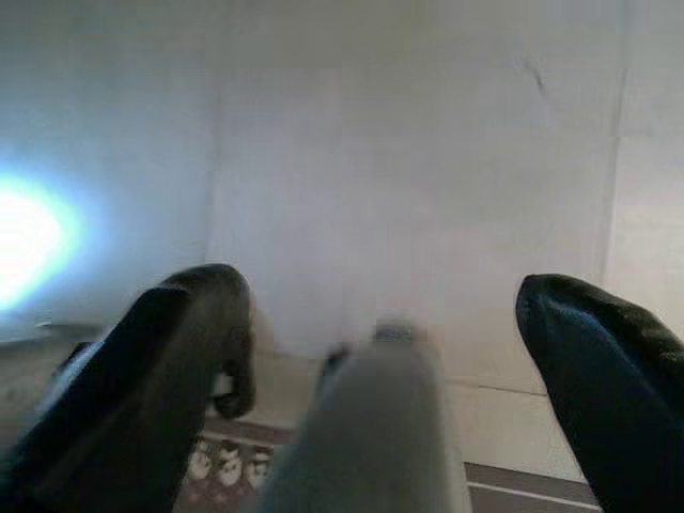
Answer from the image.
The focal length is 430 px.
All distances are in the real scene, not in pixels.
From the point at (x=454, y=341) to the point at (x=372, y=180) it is 24.6 cm.
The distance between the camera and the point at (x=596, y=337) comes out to 7.2 cm.
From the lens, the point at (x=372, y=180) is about 59.8 cm away.
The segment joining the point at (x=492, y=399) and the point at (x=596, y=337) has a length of 56.3 cm.
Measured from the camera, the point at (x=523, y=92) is 56.6 cm away.
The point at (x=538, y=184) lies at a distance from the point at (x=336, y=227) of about 27.4 cm.
